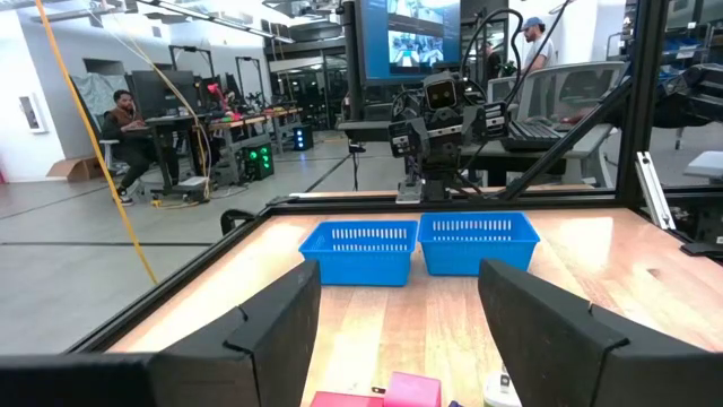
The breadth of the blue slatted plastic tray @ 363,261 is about 0.14 metres.
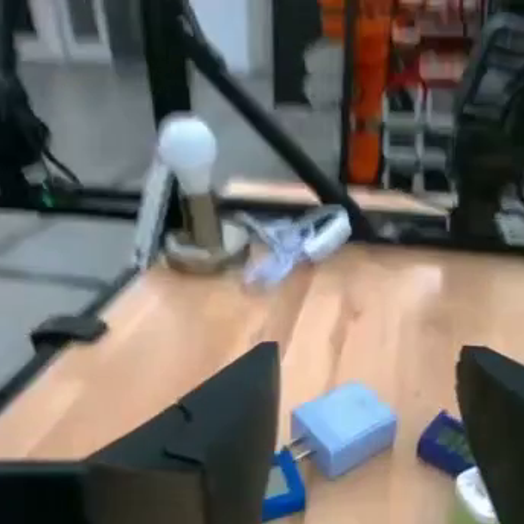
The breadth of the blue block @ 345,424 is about 0.06 metres.
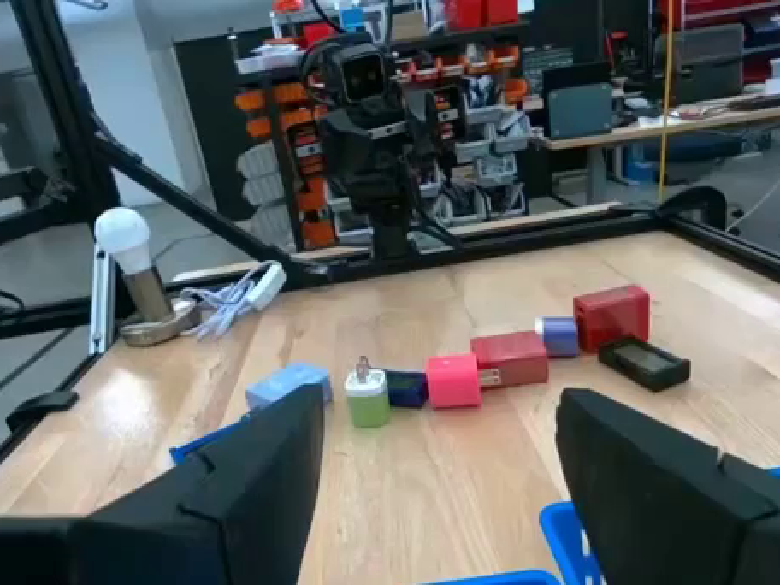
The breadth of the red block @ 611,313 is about 0.06 metres.
